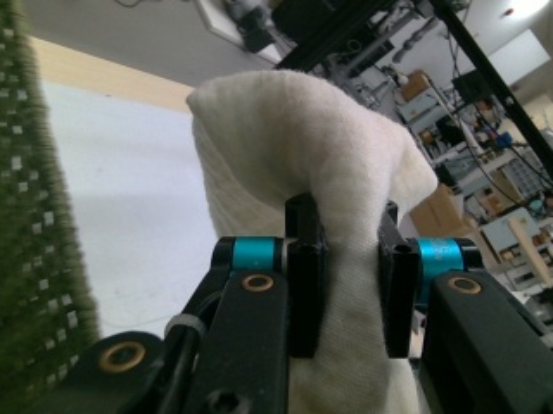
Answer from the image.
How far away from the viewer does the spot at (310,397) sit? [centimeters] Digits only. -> 8.1
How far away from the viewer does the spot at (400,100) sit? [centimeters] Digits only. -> 418.5
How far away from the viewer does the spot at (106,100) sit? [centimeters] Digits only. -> 38.2
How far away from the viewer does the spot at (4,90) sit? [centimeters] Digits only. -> 20.0
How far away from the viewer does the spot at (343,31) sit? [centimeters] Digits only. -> 140.0
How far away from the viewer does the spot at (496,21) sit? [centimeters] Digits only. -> 430.0
